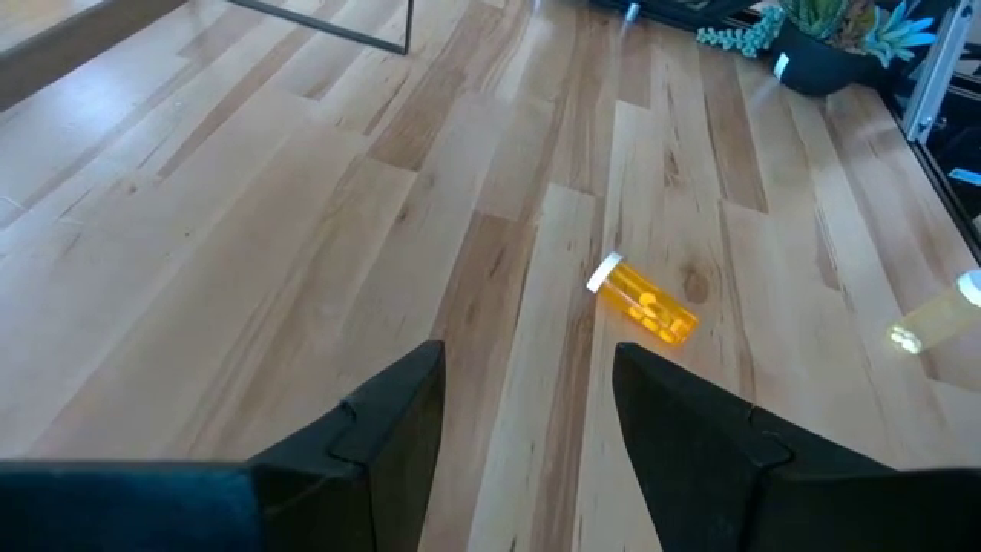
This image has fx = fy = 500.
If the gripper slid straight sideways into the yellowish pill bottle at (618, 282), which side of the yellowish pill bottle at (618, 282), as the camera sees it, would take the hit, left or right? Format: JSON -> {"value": "left"}
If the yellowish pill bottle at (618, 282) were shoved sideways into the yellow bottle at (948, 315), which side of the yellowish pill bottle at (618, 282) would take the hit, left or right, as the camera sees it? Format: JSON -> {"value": "right"}
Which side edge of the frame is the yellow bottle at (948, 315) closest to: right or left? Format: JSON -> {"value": "right"}
